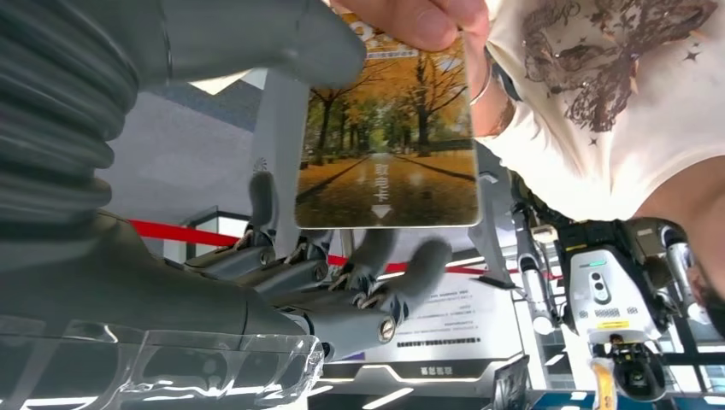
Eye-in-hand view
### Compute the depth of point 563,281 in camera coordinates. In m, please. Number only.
1.72

